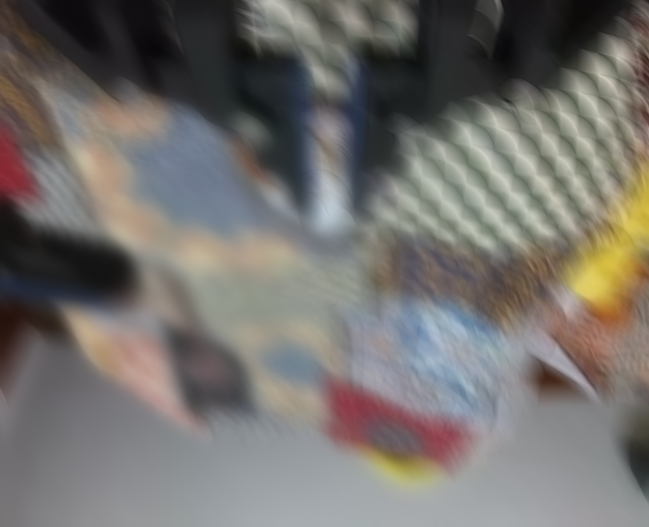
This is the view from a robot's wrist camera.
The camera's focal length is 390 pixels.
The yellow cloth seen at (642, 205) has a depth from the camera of two hundred seventy-two millimetres.
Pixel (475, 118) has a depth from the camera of two hundred eight millimetres.
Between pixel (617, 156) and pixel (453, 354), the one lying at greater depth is pixel (453, 354).
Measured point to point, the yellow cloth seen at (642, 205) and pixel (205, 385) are seven hundred five millimetres apart.
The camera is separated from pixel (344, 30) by one hundred ninety-four millimetres.
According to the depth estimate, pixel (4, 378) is one thousand four hundred sixty-seven millimetres from the camera.
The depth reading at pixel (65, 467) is one thousand two hundred sixty-two millimetres.
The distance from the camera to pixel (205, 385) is six hundred fifty-six millimetres.
